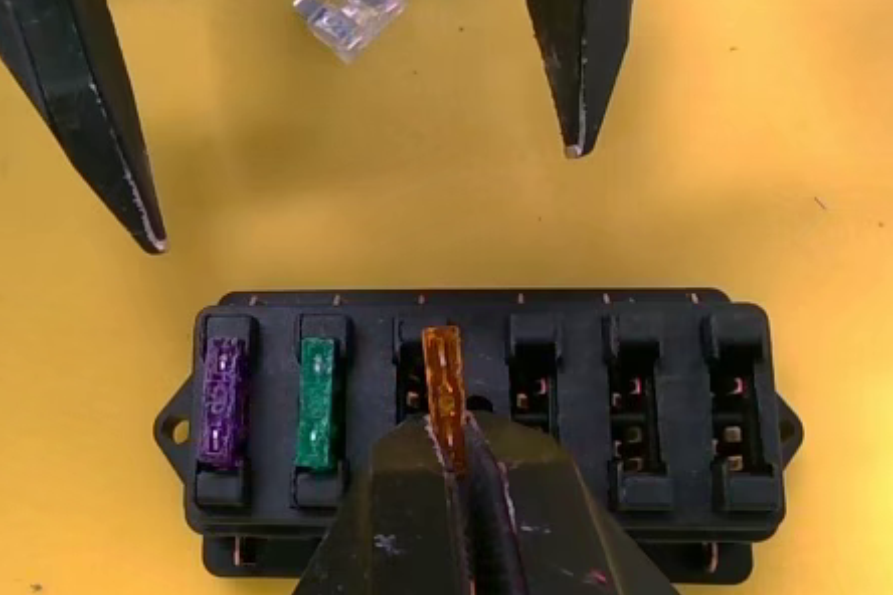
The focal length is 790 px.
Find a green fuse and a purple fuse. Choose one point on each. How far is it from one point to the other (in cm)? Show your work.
Green fuse: at (314, 439), depth ≈ 11.5 cm
Purple fuse: at (222, 443), depth ≈ 11.6 cm
Difference in the image plane ≈ 1.4 cm
Depth difference = 11.6 - 11.5 = 0.1 cm
Distance = √(difference in the image plane² + depth difference²) = √(1.4² + 0.1²) = 1.4 cm
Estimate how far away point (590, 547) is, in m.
0.067
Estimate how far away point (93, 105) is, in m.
0.118
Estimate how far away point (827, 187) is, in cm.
15.2
